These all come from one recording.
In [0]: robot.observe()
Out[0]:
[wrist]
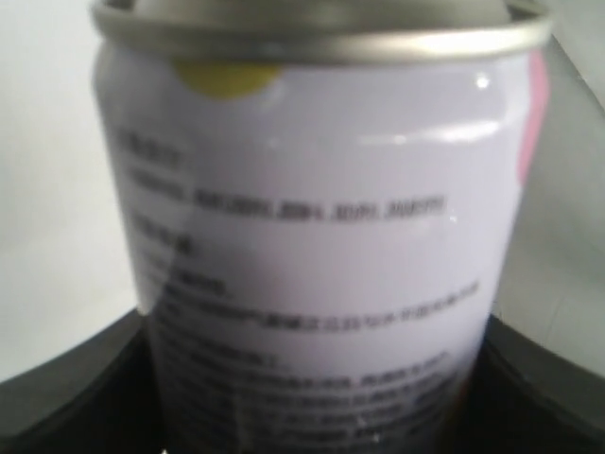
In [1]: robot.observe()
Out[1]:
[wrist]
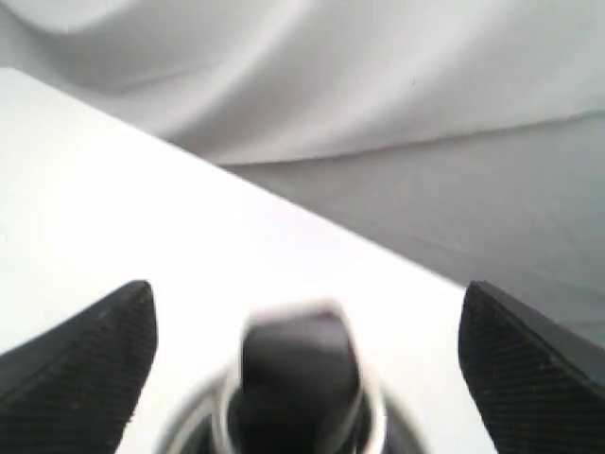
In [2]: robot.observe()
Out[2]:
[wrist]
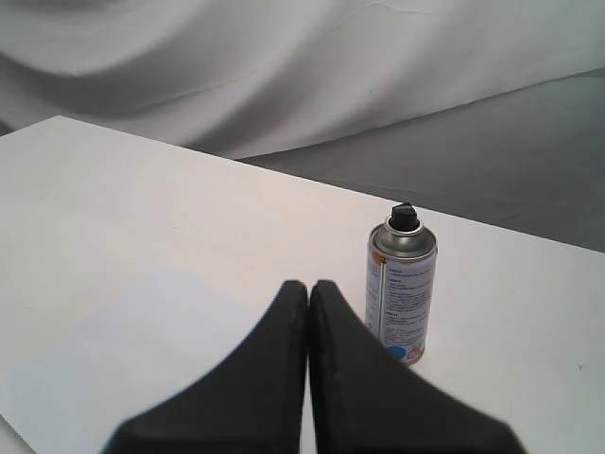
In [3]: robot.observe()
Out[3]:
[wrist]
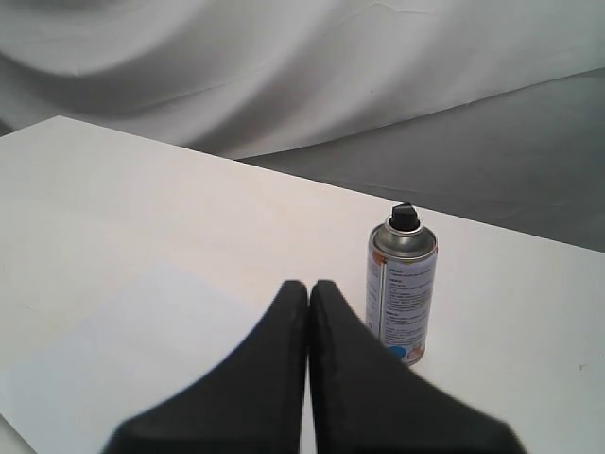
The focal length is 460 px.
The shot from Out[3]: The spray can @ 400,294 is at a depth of 42 centimetres.
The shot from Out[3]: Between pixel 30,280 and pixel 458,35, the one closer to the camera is pixel 30,280.
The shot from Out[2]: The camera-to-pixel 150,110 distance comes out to 127 centimetres.
